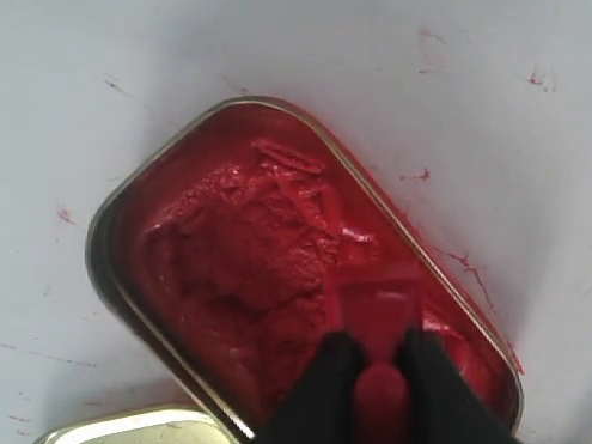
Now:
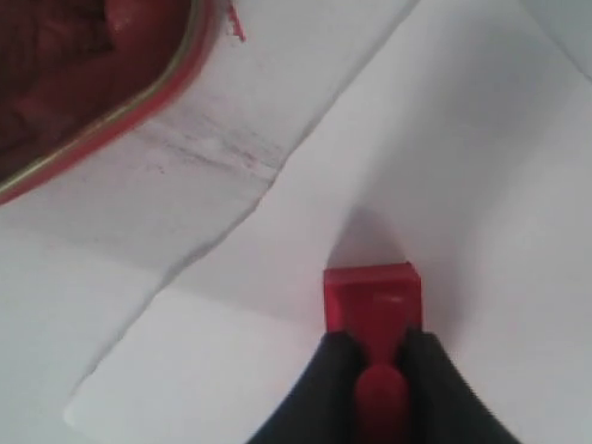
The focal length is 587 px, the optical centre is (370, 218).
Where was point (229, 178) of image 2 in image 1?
out of view
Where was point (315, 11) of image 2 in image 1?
[567, 354]
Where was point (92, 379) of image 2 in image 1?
out of view
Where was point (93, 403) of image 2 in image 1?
out of view
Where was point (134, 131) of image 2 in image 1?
hidden
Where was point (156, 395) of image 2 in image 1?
out of view
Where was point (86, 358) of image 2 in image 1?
out of view
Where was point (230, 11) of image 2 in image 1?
[511, 360]
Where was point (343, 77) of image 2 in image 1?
[589, 393]
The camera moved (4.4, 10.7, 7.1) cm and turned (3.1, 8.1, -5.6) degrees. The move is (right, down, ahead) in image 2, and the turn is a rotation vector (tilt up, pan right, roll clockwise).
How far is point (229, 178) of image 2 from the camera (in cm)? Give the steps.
Match in image 1: out of view, so can't triangulate
Depth by eye ~ 13.3 cm
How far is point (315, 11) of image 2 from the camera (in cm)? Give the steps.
Match in image 1: (567, 354)
Lens distortion: small
With the camera's turn undone = (567, 354) rotated by (-3.1, -8.1, 5.6) degrees = (465, 397)
Parallax in y = 397 - 11 = 386 px
Pixels from centre = 397 - 218 = 179 px
Depth = (focal length * move down - pixels from centre * move ahead) / parallax = (587 * 10.7 - 179 * 7.1) / 386 = (6280.9 - 1270.9) / 386 = 5010 / 386 = 13.0 cm
